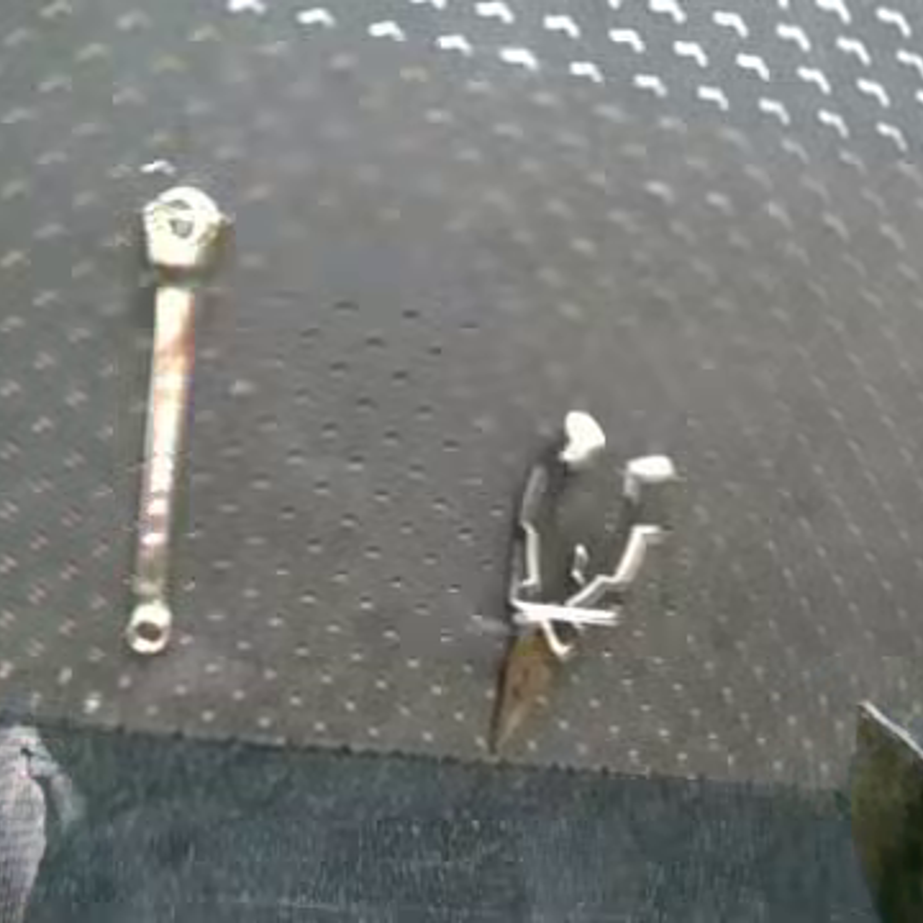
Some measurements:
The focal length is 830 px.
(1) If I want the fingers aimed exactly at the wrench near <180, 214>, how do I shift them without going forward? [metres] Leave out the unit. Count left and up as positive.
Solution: [0.109, 0.018]
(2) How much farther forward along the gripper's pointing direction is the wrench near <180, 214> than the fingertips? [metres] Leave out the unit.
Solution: 0.249
